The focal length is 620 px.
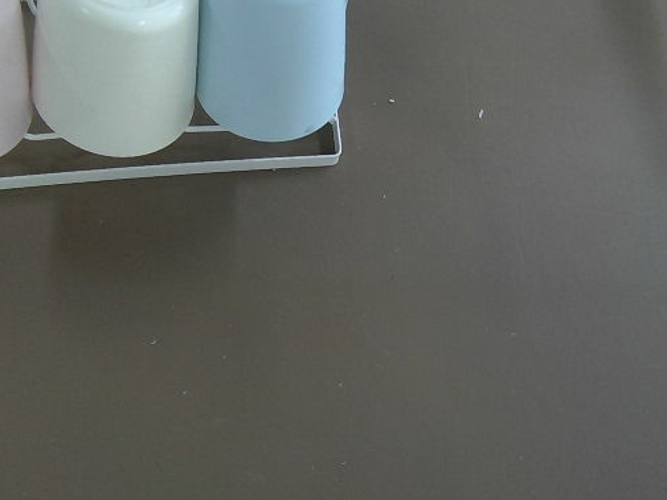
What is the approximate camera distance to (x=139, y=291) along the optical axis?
0.359 metres

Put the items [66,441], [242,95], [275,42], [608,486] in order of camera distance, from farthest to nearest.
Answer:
[608,486]
[66,441]
[242,95]
[275,42]

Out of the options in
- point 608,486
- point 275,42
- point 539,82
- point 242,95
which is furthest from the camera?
point 539,82

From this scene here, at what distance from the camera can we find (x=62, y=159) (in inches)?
14.61

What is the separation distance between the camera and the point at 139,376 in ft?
1.139

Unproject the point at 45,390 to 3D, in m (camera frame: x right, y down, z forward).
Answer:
(-0.157, 0.077, 0.339)

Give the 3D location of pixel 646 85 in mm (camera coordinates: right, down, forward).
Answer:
(229, -121, 445)

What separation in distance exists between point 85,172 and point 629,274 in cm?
34.9

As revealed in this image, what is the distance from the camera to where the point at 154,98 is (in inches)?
10.47

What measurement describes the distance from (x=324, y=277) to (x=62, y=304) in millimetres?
150

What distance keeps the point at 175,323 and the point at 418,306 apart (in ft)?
0.478

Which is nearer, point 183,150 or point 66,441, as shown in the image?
point 66,441

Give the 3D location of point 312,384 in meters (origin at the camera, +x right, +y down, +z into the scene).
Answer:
(-0.012, 0.078, 0.359)

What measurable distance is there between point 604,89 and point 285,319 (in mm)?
283

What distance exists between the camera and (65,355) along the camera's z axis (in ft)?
1.131

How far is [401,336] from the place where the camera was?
1.225ft

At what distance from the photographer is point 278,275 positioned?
0.372 meters

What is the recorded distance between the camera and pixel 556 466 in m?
0.366

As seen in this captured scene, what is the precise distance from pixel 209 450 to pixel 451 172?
0.746ft

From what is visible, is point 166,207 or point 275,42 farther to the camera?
point 166,207

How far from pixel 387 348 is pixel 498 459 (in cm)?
9.2

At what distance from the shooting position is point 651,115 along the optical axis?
1.441ft

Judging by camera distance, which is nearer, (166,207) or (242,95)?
(242,95)
